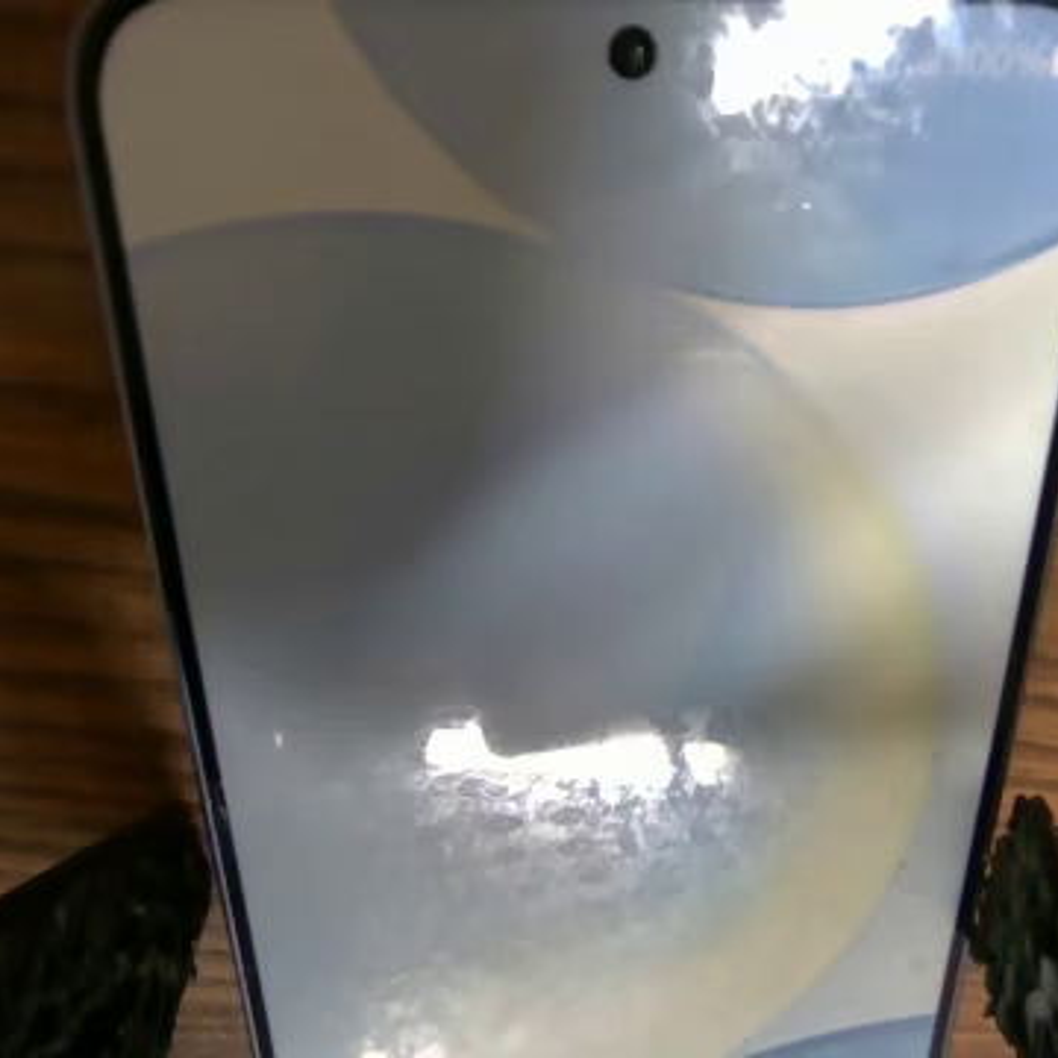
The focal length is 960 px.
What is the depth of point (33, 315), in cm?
7.5
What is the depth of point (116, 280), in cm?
7.2
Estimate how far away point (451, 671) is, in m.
0.09
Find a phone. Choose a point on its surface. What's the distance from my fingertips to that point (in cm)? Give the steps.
Where the fingertips would meet: at (595, 868), depth ≈ 9.5 cm
Phone: at (606, 280), depth ≈ 7.5 cm
Forward = object depth - fingertip depth = 7.5 - 9.5 = -2.0 cm
Right of the fingertips ≈ 0.1 cm
Down from the fingertips ≈ -5.3 cm
Distance = √(forward² + right² + down²) = √((-2.0)² + 0.1² + (-5.3)²) = 5.7 cm
